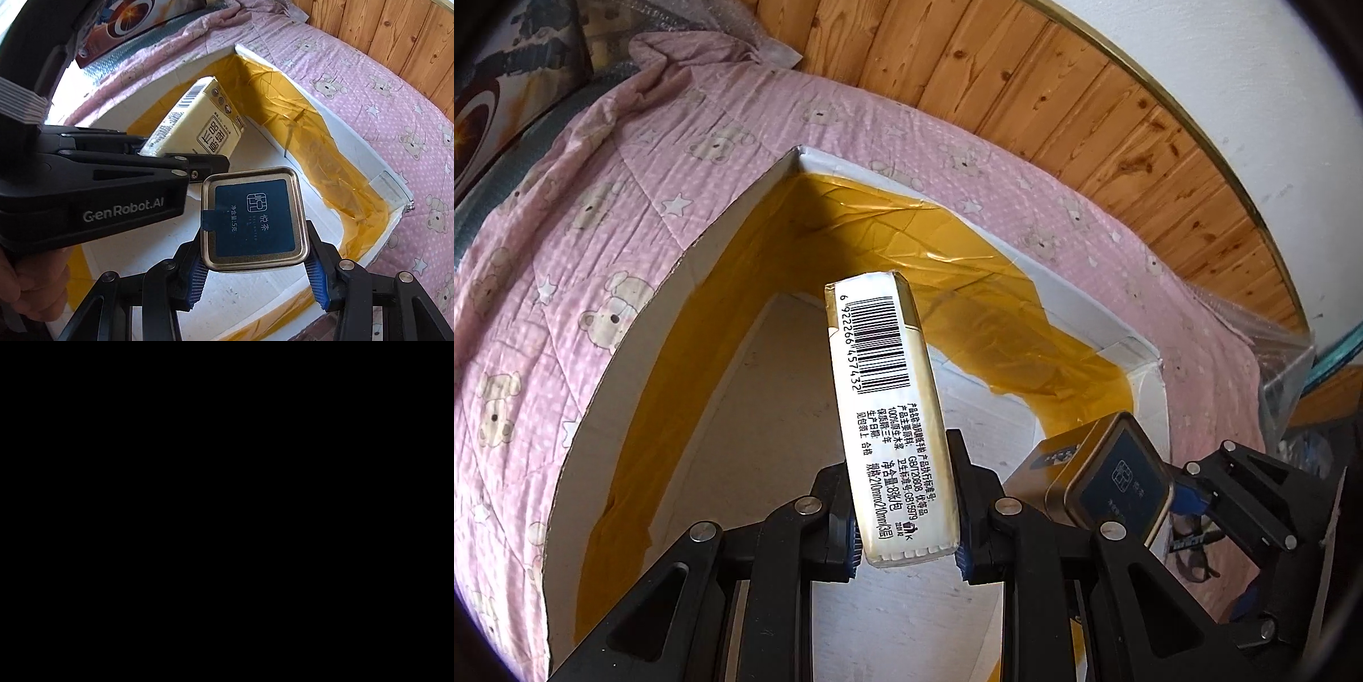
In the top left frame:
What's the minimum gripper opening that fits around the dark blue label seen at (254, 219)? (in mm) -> 34 millimetres, roughly.
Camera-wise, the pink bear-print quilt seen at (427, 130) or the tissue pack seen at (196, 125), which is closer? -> Looks like the tissue pack.
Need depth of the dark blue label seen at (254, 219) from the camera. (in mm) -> That's 92 millimetres.
